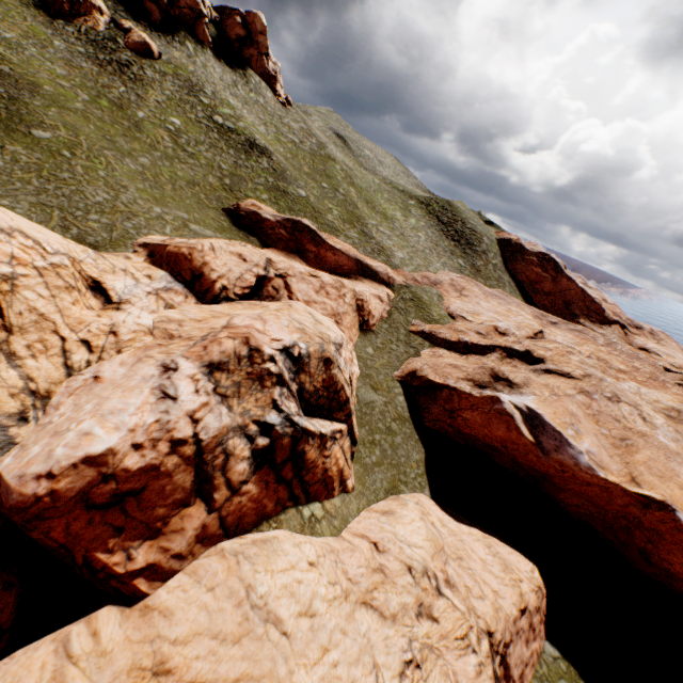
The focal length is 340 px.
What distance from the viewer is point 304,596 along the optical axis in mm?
12969

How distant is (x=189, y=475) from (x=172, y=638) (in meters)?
4.80

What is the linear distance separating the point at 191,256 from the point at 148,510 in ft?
49.5

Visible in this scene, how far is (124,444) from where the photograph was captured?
37.2 ft

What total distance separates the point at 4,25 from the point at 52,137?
1799 centimetres

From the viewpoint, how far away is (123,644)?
1046 cm

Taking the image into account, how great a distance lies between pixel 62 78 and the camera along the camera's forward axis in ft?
99.8

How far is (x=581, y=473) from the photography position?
21750 millimetres

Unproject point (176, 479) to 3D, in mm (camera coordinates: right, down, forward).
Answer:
(-6069, 5087, 12570)

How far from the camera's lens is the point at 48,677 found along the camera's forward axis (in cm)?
953

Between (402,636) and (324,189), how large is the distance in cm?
4470

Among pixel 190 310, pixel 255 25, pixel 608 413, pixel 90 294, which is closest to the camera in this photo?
pixel 90 294

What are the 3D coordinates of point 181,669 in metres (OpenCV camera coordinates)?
(-4.77, 9.82, 10.22)

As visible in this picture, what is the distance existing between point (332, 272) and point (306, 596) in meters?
25.9

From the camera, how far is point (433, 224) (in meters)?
57.3

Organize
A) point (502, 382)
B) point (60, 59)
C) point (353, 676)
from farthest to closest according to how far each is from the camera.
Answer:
1. point (60, 59)
2. point (502, 382)
3. point (353, 676)

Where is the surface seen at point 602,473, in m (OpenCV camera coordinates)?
(16.25, 8.21, 21.27)

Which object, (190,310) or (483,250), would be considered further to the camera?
(483,250)

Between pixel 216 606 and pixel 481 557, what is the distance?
13.8m

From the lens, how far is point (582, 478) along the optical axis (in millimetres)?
22000

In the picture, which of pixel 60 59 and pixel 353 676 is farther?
pixel 60 59

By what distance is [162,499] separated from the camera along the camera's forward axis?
40.5ft

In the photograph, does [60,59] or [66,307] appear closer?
[66,307]
